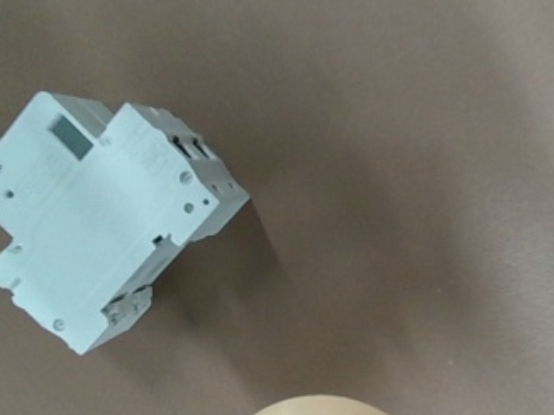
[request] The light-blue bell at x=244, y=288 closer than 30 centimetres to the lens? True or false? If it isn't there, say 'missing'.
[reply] missing
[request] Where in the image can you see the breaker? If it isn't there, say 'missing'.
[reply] x=104, y=219
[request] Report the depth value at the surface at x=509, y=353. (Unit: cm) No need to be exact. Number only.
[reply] 22
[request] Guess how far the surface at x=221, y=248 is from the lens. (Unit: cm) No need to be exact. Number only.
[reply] 25
